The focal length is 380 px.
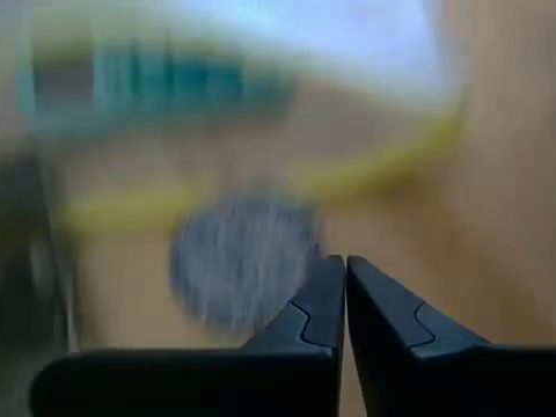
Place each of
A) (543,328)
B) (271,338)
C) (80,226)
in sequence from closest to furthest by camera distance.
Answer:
(271,338), (543,328), (80,226)

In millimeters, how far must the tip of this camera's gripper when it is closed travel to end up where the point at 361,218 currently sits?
84

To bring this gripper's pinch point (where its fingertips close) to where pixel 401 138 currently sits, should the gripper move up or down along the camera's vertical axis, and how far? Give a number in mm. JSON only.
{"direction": "up", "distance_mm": 58}

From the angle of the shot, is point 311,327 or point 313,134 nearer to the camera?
point 311,327

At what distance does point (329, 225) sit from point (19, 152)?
0.632 ft

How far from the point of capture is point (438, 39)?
0.234m

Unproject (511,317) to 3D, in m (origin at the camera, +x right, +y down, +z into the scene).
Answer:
(0.104, 0.049, 0.156)

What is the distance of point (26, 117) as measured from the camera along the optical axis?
0.247 meters

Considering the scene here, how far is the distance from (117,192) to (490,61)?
0.771 ft

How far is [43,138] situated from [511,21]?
1.013 ft

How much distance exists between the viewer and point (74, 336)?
182 mm

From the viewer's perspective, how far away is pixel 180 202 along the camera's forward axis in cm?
20.1

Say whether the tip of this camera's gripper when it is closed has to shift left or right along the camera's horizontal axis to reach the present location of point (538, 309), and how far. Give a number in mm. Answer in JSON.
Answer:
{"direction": "right", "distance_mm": 96}

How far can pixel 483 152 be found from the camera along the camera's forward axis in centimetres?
19.4

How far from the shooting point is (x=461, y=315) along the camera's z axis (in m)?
0.160

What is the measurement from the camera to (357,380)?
155 mm

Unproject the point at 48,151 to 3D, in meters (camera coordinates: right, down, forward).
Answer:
(-0.137, -0.034, 0.235)

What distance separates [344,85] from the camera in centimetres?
22.8

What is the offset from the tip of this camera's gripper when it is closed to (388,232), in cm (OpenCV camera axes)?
(3.5, -0.7, 7.5)

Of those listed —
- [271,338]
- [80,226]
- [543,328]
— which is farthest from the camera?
[80,226]

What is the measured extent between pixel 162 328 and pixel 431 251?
0.132 metres

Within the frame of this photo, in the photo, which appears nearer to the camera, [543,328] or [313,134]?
[543,328]

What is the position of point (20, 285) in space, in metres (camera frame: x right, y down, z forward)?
(-0.129, 0.039, 0.198)

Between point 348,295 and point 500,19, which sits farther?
point 500,19

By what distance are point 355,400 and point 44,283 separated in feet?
0.527

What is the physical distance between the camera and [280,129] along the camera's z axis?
0.219 metres

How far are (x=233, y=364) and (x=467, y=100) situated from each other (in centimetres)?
22.5
